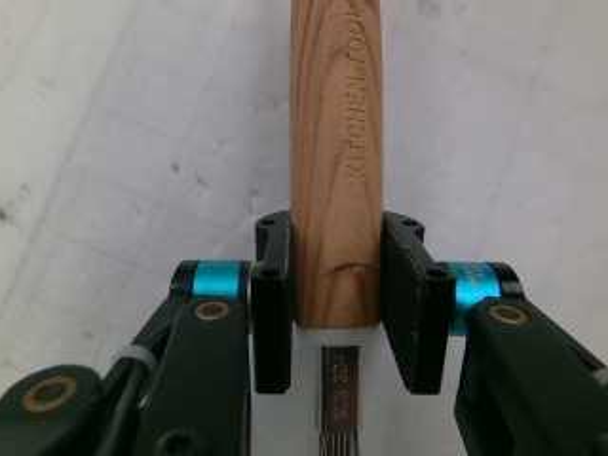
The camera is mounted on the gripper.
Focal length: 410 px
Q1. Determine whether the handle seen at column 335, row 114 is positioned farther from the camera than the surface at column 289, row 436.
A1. No

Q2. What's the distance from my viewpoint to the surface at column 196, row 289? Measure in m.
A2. 0.074 metres from the camera.

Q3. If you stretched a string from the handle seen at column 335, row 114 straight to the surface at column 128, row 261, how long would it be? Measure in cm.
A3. Around 7.7 centimetres.

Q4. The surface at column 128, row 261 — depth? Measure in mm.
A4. The camera is 120 millimetres from the surface at column 128, row 261.

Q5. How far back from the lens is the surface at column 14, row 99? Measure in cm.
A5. The depth is 12.1 centimetres.

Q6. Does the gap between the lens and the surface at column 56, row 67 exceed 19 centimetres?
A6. No

